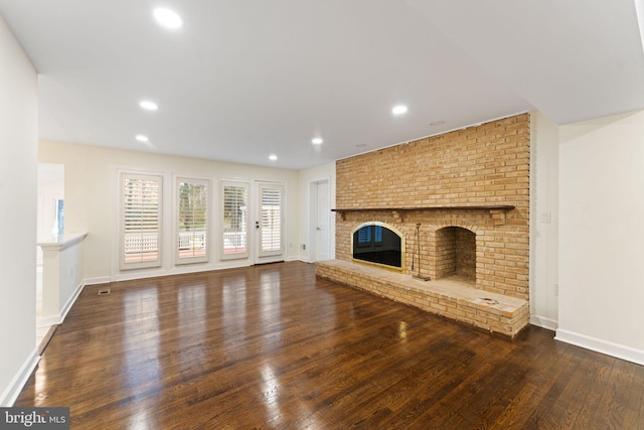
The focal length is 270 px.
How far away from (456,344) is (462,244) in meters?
2.08

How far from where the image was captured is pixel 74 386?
6.59 feet

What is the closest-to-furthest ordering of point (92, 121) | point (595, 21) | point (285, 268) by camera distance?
point (595, 21)
point (92, 121)
point (285, 268)

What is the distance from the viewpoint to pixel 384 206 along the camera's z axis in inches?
193

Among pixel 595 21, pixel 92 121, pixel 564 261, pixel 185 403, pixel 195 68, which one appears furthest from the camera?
pixel 92 121

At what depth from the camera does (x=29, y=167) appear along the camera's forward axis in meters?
2.19

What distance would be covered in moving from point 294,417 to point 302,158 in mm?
4911

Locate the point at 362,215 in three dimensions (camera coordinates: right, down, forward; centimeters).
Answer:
(80, 0, 540)

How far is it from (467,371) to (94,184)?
6.20 meters

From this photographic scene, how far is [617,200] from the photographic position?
2504 mm

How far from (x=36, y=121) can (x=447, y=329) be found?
443 centimetres

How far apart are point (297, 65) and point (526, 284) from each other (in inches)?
134

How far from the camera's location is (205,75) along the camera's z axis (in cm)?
239

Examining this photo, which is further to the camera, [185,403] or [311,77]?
[311,77]

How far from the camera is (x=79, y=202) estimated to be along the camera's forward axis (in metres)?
4.80

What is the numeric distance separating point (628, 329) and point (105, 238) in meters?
7.19

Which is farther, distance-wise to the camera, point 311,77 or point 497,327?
point 497,327

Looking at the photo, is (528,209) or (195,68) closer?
(195,68)

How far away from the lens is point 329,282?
507 cm

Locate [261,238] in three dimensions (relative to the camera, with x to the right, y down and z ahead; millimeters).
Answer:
(-1524, 579, 6859)

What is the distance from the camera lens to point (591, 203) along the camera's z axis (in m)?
2.65

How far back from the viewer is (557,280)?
9.72 ft

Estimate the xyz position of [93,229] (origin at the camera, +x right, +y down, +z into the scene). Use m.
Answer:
(-4.11, 0.25, 4.92)
